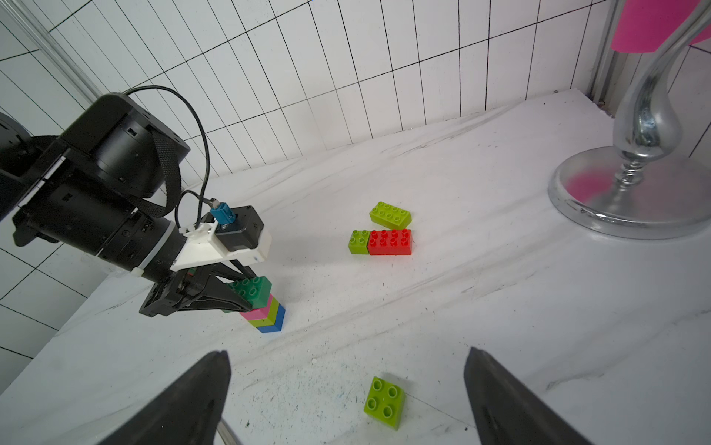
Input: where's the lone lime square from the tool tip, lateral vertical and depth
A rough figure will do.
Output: Right by 4 cm, down by 17 cm and forward by 8 cm
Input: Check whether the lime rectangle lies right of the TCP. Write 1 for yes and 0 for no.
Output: 1
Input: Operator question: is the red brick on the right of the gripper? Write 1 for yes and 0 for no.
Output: 1
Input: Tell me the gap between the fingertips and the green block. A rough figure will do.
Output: 27 cm
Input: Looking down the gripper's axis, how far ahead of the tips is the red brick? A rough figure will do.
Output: 26 cm
